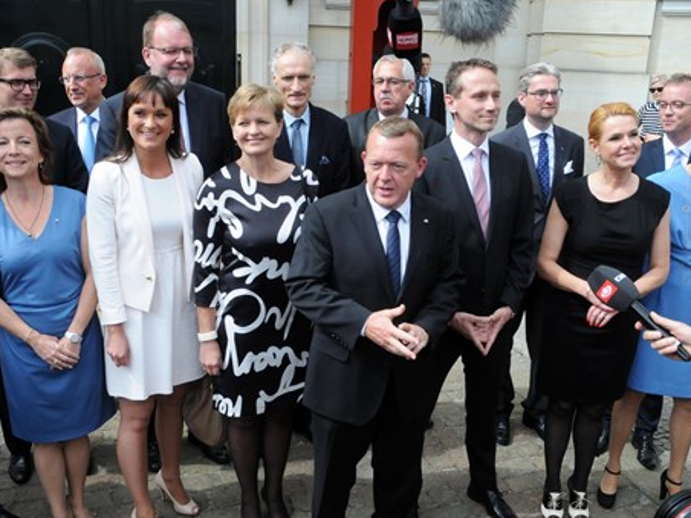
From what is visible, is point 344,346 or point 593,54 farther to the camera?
point 593,54

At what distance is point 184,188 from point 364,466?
6.68 ft

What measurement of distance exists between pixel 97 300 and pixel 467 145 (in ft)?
6.29

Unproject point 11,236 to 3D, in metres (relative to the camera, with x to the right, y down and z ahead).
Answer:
(-1.47, -0.10, 2.78)

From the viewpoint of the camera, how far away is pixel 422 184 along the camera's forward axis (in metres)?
3.17

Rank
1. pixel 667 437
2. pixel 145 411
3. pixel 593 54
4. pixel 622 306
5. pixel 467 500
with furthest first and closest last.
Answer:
pixel 593 54 > pixel 667 437 > pixel 467 500 > pixel 145 411 > pixel 622 306

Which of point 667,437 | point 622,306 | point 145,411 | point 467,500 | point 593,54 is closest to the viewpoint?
point 622,306

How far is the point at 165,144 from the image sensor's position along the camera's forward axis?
2985mm

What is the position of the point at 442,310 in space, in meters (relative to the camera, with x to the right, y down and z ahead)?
(0.41, 0.22, 2.76)

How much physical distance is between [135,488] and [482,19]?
827 centimetres

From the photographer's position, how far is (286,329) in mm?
3016

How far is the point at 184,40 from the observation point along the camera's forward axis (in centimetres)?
369

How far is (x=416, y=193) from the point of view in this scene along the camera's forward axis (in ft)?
9.18

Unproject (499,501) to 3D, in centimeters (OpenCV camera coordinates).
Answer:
(82, 130, 346)

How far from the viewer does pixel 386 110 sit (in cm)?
415

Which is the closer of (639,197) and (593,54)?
(639,197)

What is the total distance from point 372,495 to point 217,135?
223cm

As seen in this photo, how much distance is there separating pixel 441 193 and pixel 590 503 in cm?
201

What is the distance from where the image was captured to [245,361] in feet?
9.71

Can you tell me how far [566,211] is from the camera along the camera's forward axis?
10.8ft

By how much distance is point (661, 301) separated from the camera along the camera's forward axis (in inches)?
136

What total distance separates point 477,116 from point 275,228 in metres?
1.13
